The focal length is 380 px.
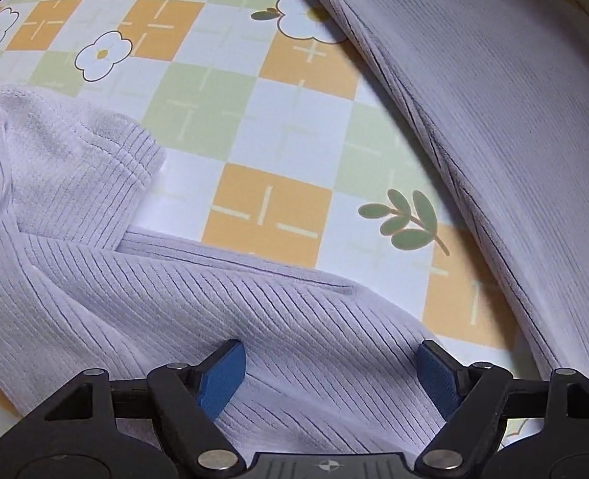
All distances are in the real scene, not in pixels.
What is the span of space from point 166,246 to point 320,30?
13.6 centimetres

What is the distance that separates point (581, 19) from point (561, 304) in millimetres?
241

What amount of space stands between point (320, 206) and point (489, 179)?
0.083 meters

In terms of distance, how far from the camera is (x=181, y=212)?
0.162 metres

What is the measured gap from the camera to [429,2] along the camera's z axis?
0.191 meters

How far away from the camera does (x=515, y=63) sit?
18.6 centimetres

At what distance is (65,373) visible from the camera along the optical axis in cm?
12.1

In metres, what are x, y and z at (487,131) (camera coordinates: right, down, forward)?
(0.097, -0.056, 0.173)

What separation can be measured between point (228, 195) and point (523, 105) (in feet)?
0.548

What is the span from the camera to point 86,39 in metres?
0.180

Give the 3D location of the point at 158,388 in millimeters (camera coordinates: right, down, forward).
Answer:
(-34, 36, 86)

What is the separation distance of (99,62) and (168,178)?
0.088 m

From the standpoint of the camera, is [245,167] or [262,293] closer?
[262,293]

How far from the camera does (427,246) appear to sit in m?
0.162

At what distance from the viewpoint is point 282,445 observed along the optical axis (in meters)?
0.132

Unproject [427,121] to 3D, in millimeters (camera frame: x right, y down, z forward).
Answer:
(62, -57, 170)

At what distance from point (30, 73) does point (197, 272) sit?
0.174 metres

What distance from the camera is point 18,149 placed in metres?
0.150

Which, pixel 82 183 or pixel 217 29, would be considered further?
pixel 217 29

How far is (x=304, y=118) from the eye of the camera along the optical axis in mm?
172
